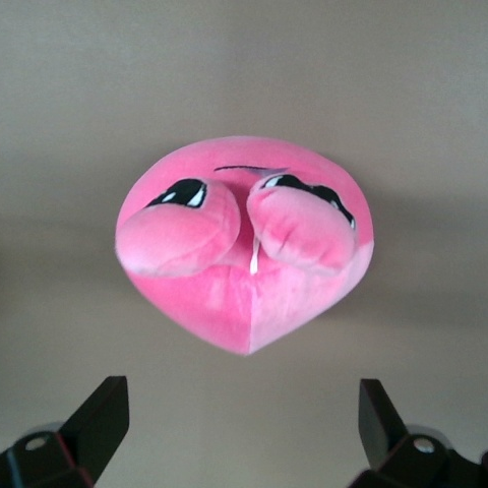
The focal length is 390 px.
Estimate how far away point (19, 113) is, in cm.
33.2
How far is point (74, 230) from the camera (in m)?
0.363
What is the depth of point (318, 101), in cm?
32.4
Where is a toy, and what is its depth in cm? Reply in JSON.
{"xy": [245, 233], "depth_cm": 20.0}
